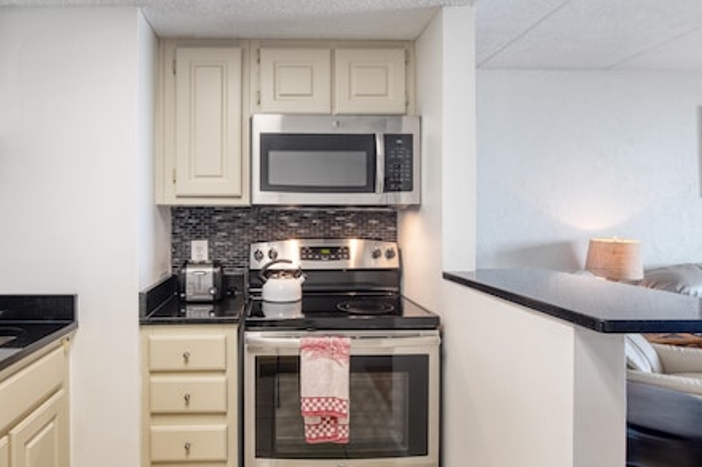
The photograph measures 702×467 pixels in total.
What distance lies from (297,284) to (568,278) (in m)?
1.07

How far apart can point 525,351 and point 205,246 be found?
1.71 meters

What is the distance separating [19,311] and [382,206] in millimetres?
1605

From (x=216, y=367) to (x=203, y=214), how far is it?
36.6 inches

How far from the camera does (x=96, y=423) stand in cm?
190

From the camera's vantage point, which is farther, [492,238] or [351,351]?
[492,238]

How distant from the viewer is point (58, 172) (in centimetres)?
187

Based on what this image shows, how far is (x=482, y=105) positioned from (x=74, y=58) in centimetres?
250

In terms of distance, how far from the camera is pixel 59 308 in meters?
1.87

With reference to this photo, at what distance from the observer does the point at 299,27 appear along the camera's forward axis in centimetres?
223

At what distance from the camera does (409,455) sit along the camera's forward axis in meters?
2.04

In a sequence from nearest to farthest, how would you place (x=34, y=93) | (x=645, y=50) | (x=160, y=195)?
1. (x=34, y=93)
2. (x=160, y=195)
3. (x=645, y=50)

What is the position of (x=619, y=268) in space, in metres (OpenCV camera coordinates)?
(1.56, 0.21, 3.20)

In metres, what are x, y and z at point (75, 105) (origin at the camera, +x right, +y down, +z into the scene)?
(-1.08, -0.50, 1.88)

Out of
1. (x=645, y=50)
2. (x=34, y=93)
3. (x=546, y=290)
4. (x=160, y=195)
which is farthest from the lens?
(x=645, y=50)

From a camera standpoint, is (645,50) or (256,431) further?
(645,50)

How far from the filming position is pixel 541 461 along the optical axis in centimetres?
137

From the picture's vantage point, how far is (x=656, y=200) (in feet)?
11.9

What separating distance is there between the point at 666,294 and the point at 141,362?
179 centimetres

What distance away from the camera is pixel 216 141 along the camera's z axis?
7.61 ft

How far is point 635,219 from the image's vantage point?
11.8 ft

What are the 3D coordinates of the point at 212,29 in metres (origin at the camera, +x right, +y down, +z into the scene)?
(-0.62, -0.92, 2.21)

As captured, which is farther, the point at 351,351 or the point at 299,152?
the point at 299,152
